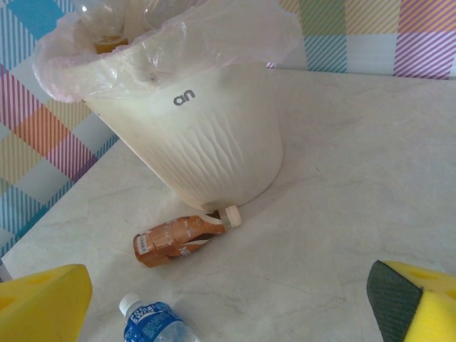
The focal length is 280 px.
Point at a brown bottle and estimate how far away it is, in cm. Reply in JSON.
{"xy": [174, 239], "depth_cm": 40.4}
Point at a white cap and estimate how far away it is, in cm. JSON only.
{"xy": [130, 299], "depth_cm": 37.8}
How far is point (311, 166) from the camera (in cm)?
46.6
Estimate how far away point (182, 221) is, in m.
0.420
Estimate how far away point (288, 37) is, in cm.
28.8
